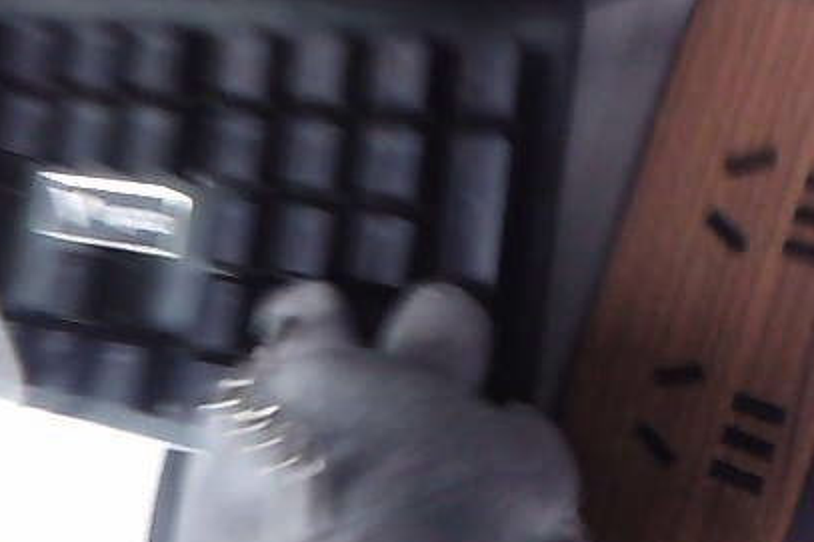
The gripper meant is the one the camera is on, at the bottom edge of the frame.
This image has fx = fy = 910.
how far in front of the tool tip is the wooden-topped power strip located at (799,97), along the approach
(Unit: cm) 9.0 cm
To get the tool pointing straight at the wooden-topped power strip located at (799,97), which way do I go and by how much (cm)? right: 9.0 cm and up: 0.8 cm
